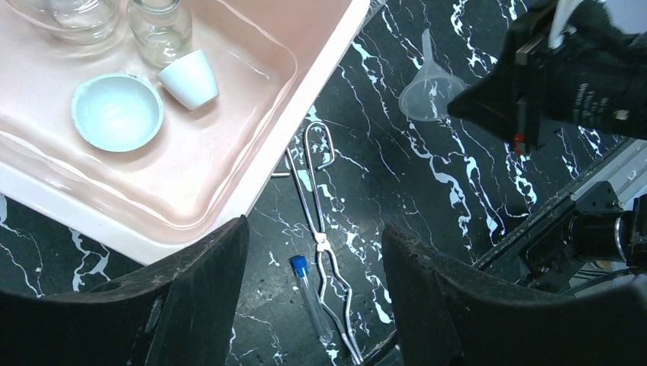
Comparing the small white cup with the white round dish @ (117, 112), the longer one in reality is the white round dish.
toward the blue-capped test tube, the camera-relative depth direction for the pink tub @ (252, 175): farther
In image terms, the vertical direction the white round dish @ (117, 112) must move to reach the pink tub @ (252, 175) is down.
In terms of distance from the viewer, the white round dish @ (117, 112) is, compared with the pink tub @ (252, 175), farther.
The pink tub @ (252, 175) sits, compared with the white round dish @ (117, 112), to the right in the photo.
The small white cup lies, in relation to the blue-capped test tube, on the left side of it in the image.
the depth move for the pink tub @ (252, 175) to reach the small white cup, relative to the camera, is farther
